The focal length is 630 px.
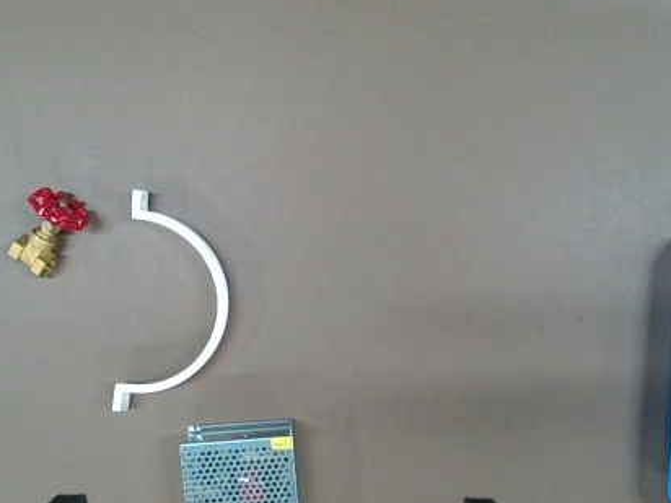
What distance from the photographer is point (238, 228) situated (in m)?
0.574

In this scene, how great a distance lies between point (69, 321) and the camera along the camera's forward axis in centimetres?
56.7

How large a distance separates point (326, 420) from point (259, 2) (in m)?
0.384

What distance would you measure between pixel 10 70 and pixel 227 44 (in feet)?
0.645

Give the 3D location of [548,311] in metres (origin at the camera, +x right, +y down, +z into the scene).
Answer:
(0.196, 0.056, 0.585)

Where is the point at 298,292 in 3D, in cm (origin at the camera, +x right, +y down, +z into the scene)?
(-3.4, 3.8, 57.6)

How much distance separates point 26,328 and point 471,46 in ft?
1.572

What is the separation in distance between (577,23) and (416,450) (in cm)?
41.5

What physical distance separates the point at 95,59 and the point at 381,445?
43.8 centimetres

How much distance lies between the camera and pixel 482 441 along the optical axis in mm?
581

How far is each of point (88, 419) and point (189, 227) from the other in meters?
0.202

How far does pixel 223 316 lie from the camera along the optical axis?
0.553m

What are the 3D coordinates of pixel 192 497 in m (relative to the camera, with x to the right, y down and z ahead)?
(-0.124, 0.215, 0.534)

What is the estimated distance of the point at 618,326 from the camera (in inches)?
23.12

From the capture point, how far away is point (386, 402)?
0.578 metres

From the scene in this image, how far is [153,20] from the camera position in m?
0.573

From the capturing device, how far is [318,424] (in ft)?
1.887

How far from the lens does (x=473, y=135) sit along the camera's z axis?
0.584 meters
